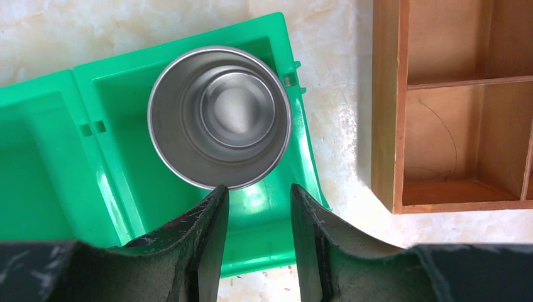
- left or right of the jaws: the tray at [73, 154]
Reply in plain English.
- The tray at [73, 154]? left.
- If we only count the gripper's forward direction, how far is the tray at [73, 154] from the fingertips in inches? Reply in plain English.
- Something like 2.9in.
